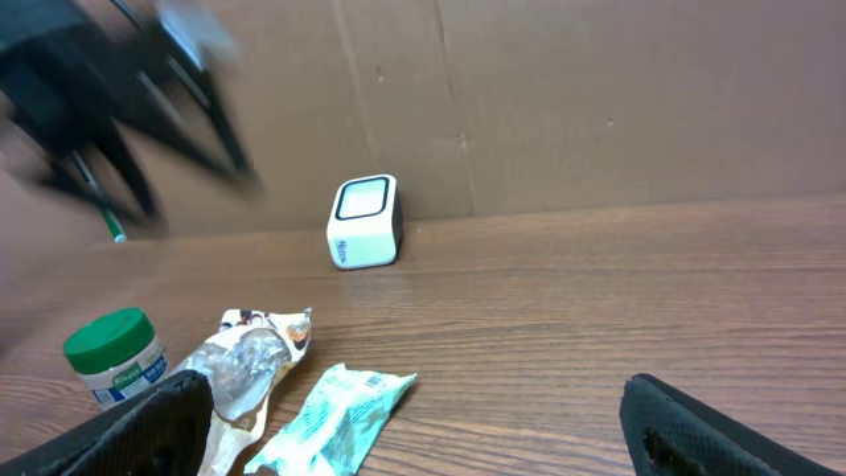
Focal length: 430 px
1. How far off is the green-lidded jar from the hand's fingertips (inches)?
15.2 inches
